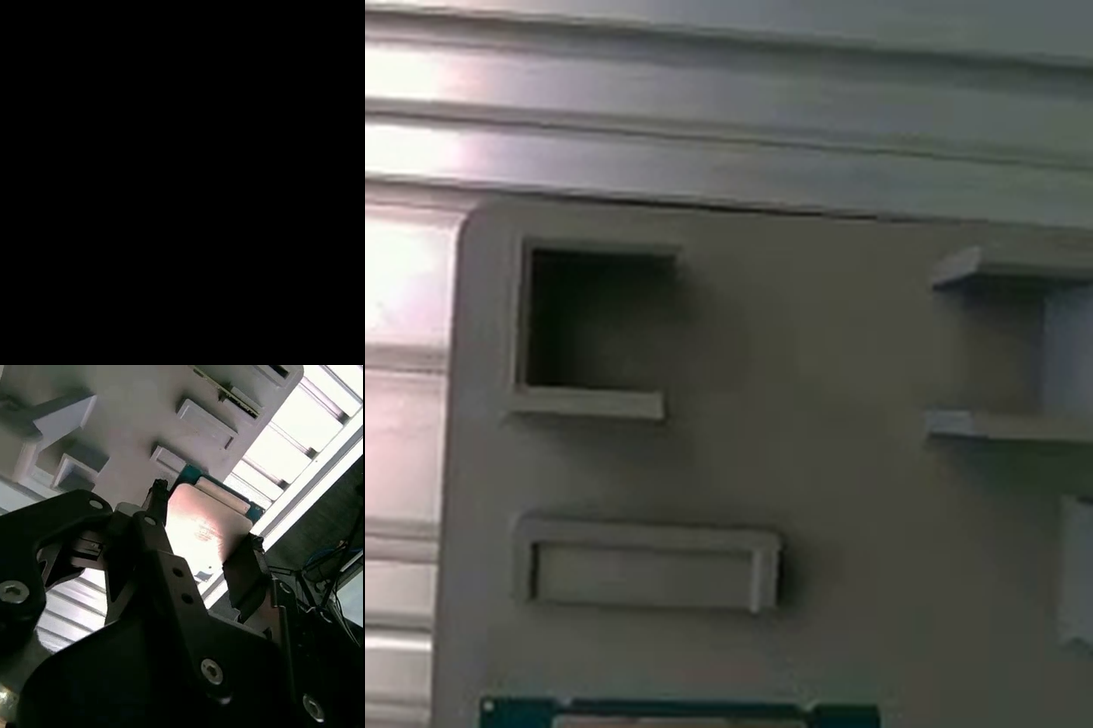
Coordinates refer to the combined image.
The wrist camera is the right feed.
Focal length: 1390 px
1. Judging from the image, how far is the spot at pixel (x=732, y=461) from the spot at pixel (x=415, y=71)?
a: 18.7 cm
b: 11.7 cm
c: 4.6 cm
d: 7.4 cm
b
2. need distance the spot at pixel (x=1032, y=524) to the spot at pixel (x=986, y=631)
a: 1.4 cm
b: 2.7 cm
b
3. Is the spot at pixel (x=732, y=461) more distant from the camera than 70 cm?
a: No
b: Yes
a
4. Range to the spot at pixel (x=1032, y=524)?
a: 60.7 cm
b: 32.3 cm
b
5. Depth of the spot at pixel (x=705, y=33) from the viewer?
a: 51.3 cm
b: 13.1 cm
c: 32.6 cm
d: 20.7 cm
c
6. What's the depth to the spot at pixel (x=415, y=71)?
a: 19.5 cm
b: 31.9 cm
b
